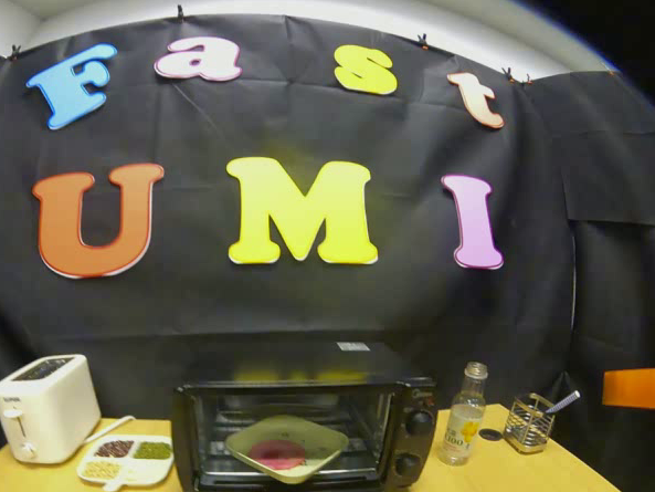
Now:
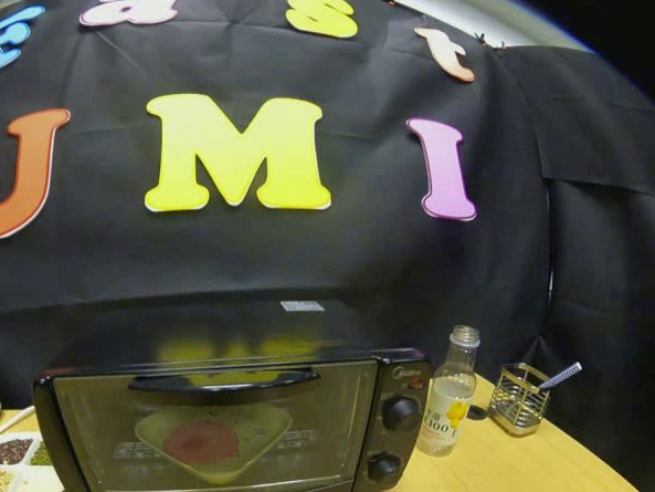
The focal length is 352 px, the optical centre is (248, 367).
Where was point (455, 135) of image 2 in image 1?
[484, 188]
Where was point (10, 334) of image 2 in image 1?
[111, 355]
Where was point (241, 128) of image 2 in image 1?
[304, 191]
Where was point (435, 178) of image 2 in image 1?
[466, 231]
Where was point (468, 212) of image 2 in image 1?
[496, 261]
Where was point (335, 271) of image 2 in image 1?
[380, 316]
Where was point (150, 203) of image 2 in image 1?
[233, 256]
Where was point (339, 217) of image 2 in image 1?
[384, 270]
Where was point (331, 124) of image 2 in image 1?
[378, 184]
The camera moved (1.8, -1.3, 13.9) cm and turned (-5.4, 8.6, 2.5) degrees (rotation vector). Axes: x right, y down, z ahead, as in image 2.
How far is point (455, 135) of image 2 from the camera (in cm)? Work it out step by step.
Match in image 1: (484, 188)
Lens distortion: too large to triangulate
Estimated depth ≈ 50.2 cm
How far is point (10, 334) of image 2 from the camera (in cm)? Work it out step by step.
Match in image 1: (111, 355)
Lens distortion: too large to triangulate
Estimated depth ≈ 50.0 cm
